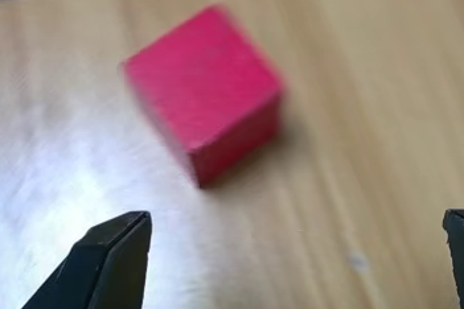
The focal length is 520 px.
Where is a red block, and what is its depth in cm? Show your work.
Position in the image: (205, 87)
Edges: (171, 32), (250, 151)
Apparent span = sqrt((250 - 171)**2 + (151 - 32)**2) = 143 px
True span ~ 4.8 cm
Distance from the camera = focal length * true span / apparent span = 520 * 4.8 / 143 = 17.5 cm
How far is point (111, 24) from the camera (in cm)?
20.7
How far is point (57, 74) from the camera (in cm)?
20.0
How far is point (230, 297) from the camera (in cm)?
18.0
